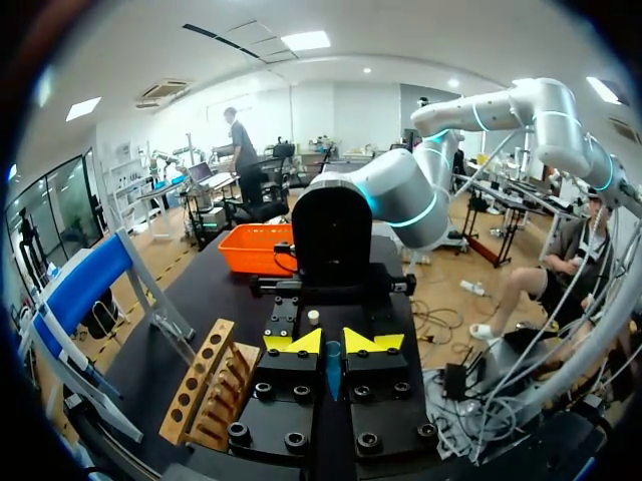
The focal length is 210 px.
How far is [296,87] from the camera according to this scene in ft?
13.030

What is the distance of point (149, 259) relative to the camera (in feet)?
6.771

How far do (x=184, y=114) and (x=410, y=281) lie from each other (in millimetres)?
6564

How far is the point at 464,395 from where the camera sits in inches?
28.10

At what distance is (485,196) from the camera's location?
3.474m

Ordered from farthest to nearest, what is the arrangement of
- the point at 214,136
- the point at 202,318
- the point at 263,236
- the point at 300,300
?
the point at 214,136, the point at 263,236, the point at 202,318, the point at 300,300

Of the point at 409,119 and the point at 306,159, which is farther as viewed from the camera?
the point at 409,119

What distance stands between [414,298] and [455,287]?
1.422 feet

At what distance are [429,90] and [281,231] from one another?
5.557 m

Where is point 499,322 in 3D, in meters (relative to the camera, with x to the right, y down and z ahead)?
(1.120, 0.476, 1.046)

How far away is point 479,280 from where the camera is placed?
1646 millimetres

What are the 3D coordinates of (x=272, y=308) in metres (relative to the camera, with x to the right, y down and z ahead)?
(-0.138, 0.132, 0.470)

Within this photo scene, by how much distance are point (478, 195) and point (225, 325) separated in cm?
459.0

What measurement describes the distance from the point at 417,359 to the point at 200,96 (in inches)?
218.34

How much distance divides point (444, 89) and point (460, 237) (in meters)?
4.169

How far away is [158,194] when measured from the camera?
2.110 metres

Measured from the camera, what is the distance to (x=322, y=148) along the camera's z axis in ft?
12.140

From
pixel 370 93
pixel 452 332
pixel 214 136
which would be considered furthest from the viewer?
pixel 214 136

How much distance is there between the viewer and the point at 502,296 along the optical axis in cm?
143.8

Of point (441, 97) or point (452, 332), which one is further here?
point (441, 97)

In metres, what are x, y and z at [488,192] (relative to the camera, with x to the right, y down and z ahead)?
(1.563, -0.586, 1.660)

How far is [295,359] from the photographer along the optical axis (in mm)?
86
